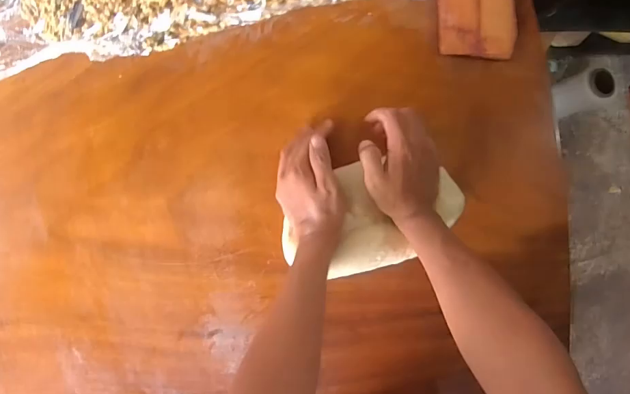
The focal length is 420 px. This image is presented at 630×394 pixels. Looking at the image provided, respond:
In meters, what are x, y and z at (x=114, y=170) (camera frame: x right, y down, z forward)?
(-0.296, -0.041, 0.572)

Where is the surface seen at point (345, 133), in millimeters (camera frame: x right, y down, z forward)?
(40, -84, 557)

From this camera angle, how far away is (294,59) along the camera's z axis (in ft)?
1.802

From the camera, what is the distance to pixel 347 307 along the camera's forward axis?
57.1 centimetres

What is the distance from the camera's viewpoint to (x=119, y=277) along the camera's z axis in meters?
0.584

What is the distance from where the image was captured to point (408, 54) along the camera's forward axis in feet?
1.783

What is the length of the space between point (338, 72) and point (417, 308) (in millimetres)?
346

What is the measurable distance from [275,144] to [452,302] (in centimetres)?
30.7

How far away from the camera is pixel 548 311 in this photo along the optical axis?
0.550 m

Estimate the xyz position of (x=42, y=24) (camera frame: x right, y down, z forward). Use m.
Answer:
(-0.441, -0.281, 0.531)

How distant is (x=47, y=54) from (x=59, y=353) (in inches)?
20.03

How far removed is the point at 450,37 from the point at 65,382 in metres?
0.848

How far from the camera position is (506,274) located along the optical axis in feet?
1.798

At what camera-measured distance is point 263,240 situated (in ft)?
1.872

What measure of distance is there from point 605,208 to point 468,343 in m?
1.220

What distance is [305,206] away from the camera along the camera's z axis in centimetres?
47.6

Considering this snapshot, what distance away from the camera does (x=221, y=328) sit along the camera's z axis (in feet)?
1.919

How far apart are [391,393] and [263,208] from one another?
0.336 m
